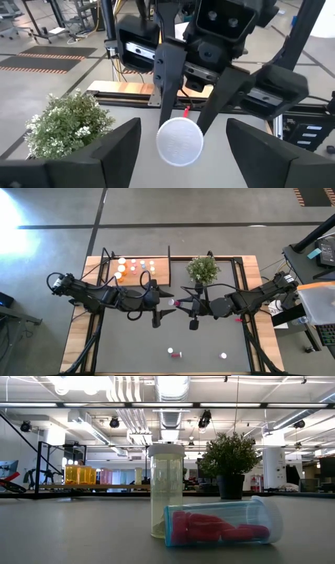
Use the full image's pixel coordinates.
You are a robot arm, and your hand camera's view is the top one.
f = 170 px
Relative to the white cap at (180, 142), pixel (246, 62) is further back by 8.6ft.
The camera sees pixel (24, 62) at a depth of 9.6ft.
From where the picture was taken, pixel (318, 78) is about 7.5ft away.
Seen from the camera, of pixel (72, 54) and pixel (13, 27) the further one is pixel (13, 27).
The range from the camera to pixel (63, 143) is 1.2ft.
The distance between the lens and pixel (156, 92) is 2.4ft.
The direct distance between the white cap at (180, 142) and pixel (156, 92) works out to 2.1ft.
